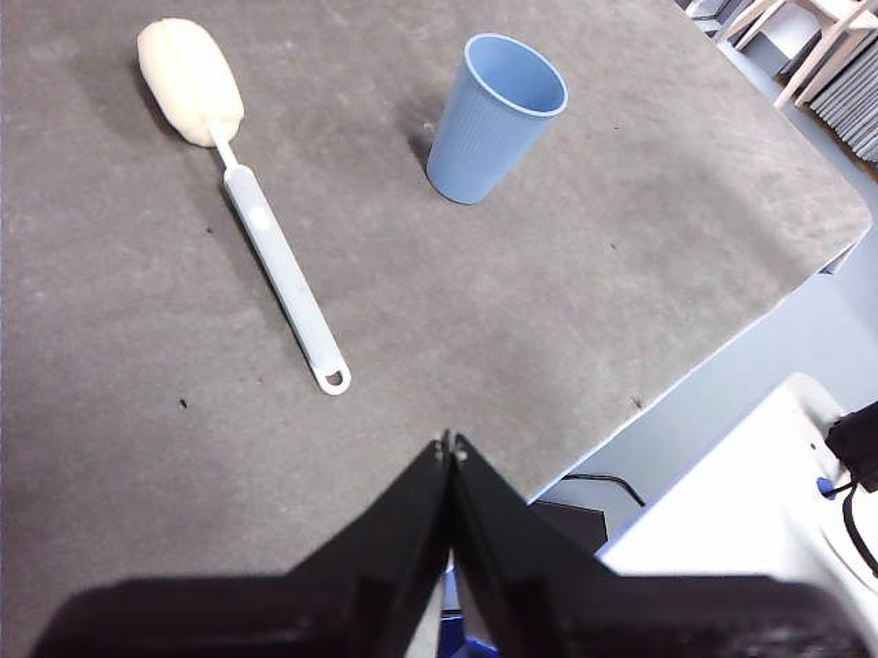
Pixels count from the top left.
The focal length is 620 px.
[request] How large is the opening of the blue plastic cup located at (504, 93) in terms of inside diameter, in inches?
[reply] 3.1
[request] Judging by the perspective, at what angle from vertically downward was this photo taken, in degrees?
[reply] 40
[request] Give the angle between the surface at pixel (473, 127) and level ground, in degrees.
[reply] 76
